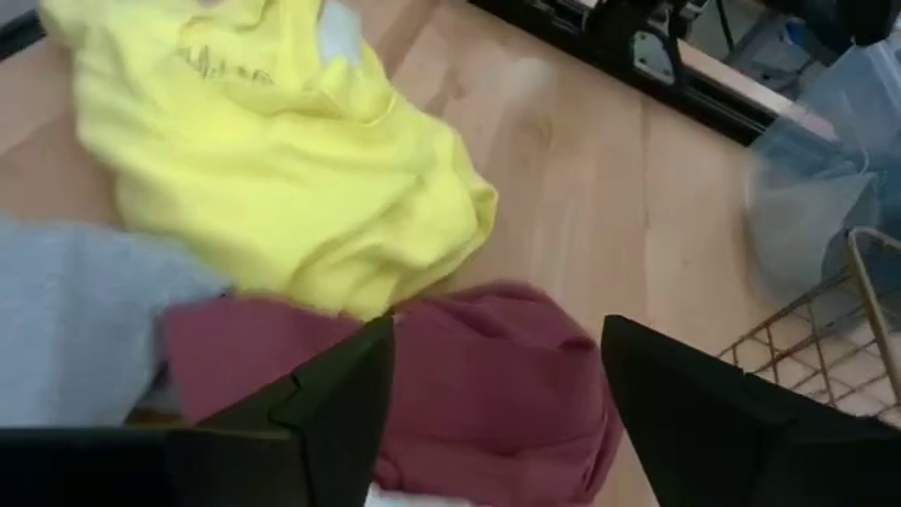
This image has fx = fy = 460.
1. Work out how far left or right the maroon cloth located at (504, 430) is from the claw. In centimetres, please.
right by 1.0cm
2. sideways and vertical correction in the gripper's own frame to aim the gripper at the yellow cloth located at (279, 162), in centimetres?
left by 9.2cm, up by 2.2cm
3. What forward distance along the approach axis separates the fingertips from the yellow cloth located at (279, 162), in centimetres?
11.6cm
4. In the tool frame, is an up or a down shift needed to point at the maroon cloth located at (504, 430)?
down
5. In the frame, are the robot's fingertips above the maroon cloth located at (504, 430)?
yes
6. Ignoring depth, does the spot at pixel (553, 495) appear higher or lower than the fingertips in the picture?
lower
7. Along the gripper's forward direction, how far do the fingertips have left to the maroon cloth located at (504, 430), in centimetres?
5.4cm
